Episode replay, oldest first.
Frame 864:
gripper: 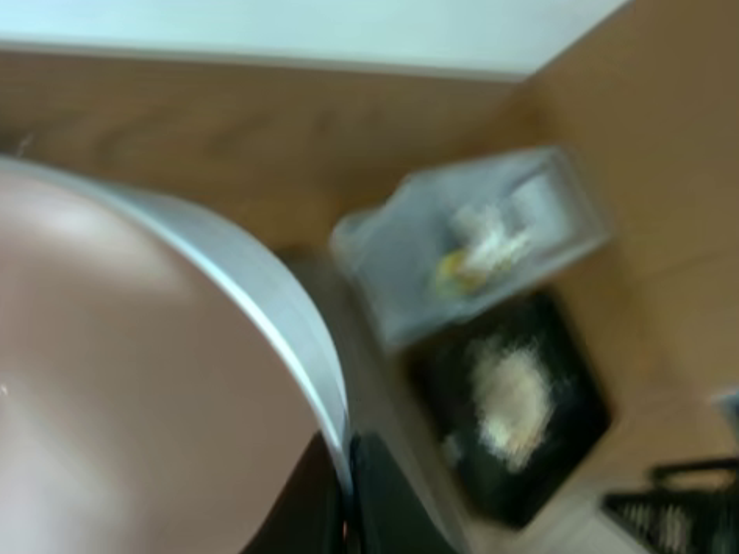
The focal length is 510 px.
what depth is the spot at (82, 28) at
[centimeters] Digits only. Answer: 40.2
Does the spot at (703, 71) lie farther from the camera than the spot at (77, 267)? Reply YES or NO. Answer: YES
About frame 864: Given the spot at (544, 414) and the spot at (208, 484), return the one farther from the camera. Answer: spot at (544, 414)
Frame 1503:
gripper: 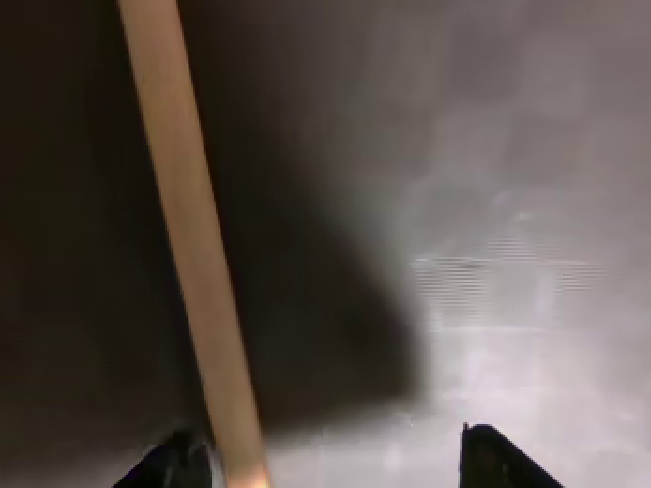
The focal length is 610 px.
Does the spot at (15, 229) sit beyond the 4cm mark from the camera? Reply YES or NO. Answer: YES
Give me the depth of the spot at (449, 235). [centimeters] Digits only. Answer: 10.3
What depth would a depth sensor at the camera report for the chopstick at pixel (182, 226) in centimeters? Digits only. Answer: 9.6
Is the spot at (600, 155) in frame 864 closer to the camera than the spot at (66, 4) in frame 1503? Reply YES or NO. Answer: NO
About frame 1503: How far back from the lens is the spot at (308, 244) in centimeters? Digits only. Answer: 10.0
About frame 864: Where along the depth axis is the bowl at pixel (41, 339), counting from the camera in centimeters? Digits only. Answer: 11.3
